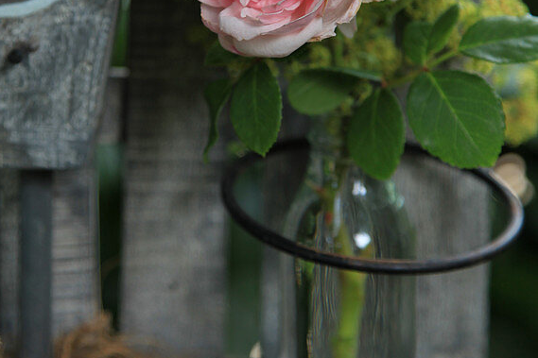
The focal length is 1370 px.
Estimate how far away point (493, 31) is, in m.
0.488
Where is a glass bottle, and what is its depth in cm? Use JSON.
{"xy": [347, 315], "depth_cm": 51.4}
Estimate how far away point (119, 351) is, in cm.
56.1
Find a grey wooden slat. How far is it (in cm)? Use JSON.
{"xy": [461, 213], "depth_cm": 57.8}
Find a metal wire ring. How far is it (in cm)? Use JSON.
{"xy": [383, 263], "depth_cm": 48.5}
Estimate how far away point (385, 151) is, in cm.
48.2
